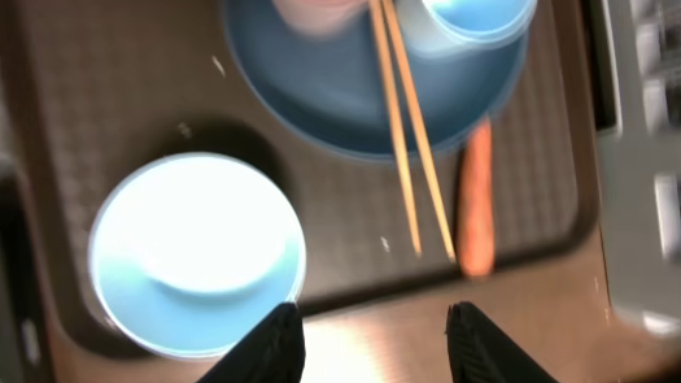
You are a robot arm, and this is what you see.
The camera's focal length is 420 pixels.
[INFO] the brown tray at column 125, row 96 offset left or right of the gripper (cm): left 16.5
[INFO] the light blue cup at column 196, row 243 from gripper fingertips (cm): 22.5
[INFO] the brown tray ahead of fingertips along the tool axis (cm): 20.4
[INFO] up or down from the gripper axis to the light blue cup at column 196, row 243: down
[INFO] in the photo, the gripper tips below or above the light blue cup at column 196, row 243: below
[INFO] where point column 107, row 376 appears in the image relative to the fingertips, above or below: below
